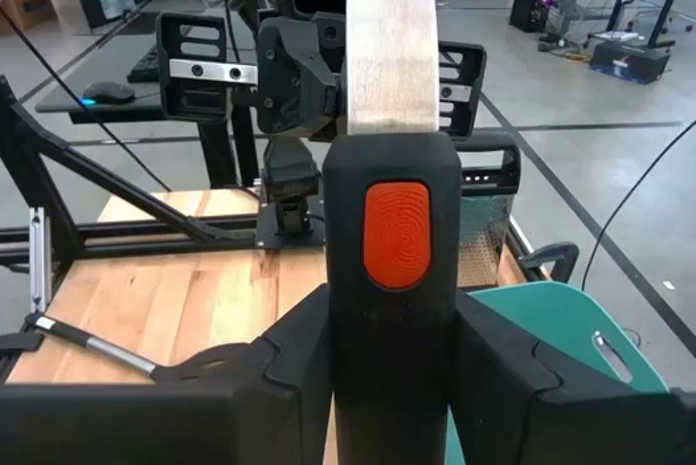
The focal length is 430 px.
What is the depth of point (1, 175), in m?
2.473
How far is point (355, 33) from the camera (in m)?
0.086
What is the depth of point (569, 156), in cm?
271.3
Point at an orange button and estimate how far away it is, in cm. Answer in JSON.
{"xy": [397, 220], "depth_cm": 8.0}
